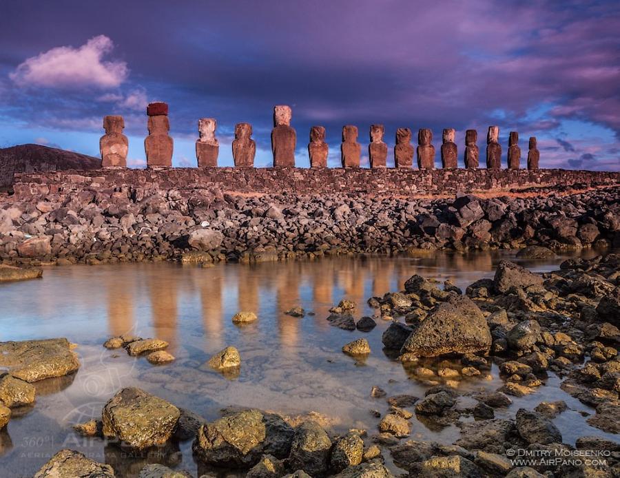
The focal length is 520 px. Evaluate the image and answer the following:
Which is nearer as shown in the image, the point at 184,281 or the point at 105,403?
the point at 105,403

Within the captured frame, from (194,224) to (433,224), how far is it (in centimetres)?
712

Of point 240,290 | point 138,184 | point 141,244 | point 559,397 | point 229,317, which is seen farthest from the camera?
point 138,184

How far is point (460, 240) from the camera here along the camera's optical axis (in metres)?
15.0

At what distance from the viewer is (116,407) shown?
312 cm

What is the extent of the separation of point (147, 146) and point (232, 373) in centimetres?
1690

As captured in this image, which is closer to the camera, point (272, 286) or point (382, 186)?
point (272, 286)

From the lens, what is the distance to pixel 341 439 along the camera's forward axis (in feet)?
8.98

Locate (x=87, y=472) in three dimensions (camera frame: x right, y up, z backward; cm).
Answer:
(-105, -110, -242)

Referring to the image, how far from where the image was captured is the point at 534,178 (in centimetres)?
2317

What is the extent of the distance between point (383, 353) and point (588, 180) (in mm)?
22776

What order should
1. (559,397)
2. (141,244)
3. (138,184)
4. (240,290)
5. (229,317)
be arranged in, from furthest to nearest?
(138,184) > (141,244) > (240,290) > (229,317) > (559,397)

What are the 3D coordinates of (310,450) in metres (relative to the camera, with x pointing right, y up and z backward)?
(0.00, -1.10, -2.67)

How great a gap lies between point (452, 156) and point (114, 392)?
2044cm

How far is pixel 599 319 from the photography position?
537 centimetres

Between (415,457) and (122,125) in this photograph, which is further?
(122,125)

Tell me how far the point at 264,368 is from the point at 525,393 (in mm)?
2064

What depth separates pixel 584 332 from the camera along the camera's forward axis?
508 cm

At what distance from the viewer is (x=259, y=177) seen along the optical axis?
65.3 feet

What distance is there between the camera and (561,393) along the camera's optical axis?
12.1 ft

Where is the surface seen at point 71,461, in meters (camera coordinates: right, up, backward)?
(-1.13, -1.05, -2.44)

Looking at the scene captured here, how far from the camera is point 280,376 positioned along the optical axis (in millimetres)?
4215

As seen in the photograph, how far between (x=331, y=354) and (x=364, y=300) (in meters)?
2.67
